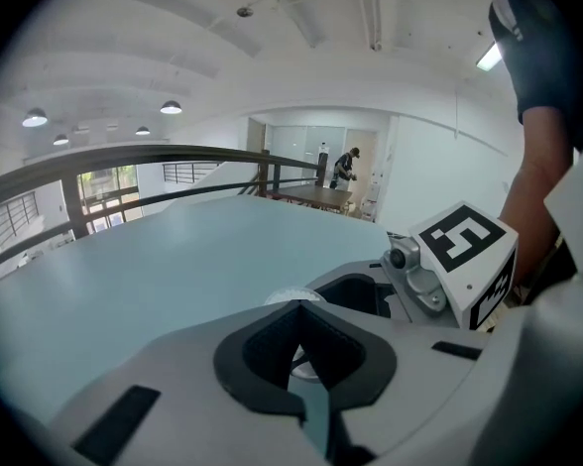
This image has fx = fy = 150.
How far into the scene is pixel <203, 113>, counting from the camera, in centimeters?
~312.1 centimeters
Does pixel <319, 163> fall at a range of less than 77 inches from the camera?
No
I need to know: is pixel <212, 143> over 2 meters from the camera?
Yes
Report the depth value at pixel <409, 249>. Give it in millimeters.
~104 millimeters
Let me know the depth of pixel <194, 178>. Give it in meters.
~4.340 meters
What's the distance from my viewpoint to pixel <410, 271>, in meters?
~0.105 meters
